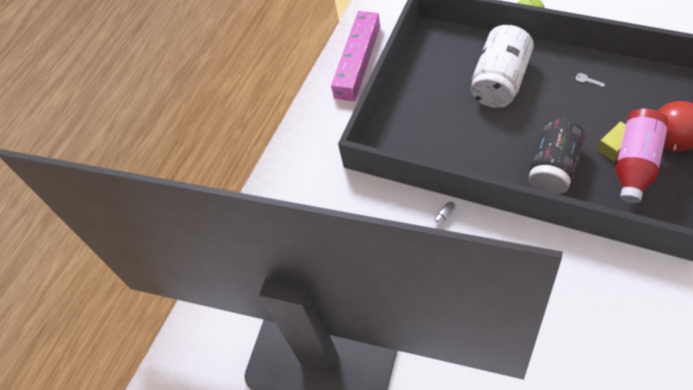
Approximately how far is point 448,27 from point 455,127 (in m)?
0.25

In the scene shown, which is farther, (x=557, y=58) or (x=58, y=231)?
(x=557, y=58)

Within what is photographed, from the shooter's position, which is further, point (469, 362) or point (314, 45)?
point (314, 45)

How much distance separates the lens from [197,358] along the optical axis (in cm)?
108.4

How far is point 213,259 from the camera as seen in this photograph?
831mm

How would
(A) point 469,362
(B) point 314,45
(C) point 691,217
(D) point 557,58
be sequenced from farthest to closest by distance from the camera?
1. (B) point 314,45
2. (D) point 557,58
3. (C) point 691,217
4. (A) point 469,362

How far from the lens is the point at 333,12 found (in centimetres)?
183.5

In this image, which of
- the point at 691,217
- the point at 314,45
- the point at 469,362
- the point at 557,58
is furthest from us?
the point at 314,45

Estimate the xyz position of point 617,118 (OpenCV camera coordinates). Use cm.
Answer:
(48.0, -13.5, 121.1)

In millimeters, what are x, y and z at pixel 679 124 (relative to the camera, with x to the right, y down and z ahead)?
(534, -113, 1099)

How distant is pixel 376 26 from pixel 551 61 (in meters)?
0.35

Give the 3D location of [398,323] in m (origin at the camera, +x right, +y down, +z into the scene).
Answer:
(0.064, 0.158, 0.846)

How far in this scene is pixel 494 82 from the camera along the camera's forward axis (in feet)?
3.91

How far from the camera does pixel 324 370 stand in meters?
1.04

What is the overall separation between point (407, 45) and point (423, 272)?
77.1 cm

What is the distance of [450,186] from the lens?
1.15 metres

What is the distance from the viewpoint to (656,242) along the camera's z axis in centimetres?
105.6

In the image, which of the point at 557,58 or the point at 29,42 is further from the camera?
the point at 557,58

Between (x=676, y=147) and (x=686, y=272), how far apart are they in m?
0.21

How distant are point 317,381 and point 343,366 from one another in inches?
1.77

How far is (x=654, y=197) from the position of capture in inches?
44.20

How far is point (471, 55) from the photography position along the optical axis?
52.36 inches

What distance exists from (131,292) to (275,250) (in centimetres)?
68.9
